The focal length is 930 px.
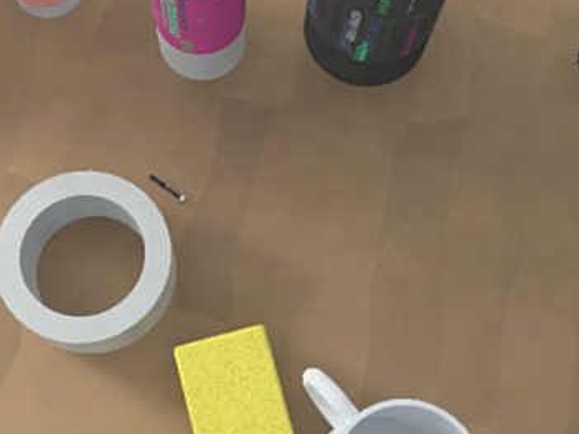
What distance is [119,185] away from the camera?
1.881 feet

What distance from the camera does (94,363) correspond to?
1.938 ft

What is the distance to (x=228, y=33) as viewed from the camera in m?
0.595

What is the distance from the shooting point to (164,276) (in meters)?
0.560

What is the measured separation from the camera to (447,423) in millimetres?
504

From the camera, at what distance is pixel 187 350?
22.04 inches

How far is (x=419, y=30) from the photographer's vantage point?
58.5 cm

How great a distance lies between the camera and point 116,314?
55.2 centimetres
